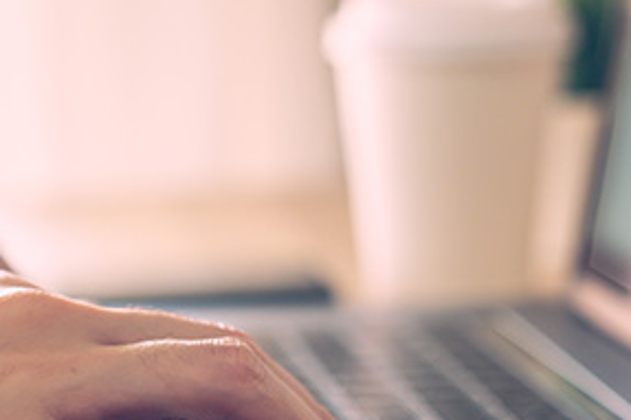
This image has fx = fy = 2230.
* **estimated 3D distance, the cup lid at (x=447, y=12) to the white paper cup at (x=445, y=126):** 45 millimeters
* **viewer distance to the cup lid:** 800 millimeters
